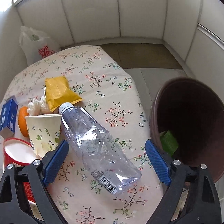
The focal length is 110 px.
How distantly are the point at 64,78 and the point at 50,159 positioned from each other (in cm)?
23.2

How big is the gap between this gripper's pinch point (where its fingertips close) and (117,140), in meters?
0.062

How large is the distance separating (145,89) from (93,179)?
1.727 ft

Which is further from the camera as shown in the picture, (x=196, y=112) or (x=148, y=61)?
(x=148, y=61)

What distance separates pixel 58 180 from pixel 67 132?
0.103m

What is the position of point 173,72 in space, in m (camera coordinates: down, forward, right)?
(-0.279, 0.630, 0.435)

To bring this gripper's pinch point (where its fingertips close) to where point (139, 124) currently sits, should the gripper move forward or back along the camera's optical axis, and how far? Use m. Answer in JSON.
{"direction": "forward", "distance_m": 0.070}

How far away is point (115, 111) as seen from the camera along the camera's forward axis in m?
0.215

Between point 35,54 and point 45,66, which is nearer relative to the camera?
point 45,66

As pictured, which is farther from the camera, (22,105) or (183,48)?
(183,48)

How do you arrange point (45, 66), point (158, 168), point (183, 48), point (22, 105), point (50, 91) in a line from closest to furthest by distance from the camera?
1. point (158, 168)
2. point (50, 91)
3. point (22, 105)
4. point (45, 66)
5. point (183, 48)

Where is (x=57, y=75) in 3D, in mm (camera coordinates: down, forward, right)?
(-116, 290, -171)

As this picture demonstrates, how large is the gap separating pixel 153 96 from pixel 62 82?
46.5 centimetres

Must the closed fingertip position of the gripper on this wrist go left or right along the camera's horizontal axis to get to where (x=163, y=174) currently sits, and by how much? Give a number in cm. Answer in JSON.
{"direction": "right", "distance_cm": 4.6}

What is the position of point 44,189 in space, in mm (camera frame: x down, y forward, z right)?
(47, 41, -40)

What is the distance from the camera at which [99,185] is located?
0.491 ft

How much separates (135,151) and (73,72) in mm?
267

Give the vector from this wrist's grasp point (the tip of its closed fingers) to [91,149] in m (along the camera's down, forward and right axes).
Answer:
(0.016, 0.014, -0.024)

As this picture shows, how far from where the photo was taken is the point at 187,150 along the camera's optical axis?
0.335 metres

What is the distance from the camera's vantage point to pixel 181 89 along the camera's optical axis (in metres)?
0.231

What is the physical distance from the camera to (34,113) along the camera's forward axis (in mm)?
189

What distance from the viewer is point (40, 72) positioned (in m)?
0.318

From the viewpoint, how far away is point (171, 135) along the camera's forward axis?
1.305 ft

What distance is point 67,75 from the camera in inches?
11.09

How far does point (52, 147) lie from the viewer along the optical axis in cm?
14.7

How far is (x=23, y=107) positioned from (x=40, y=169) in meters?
0.245

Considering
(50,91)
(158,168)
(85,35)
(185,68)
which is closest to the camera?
(158,168)
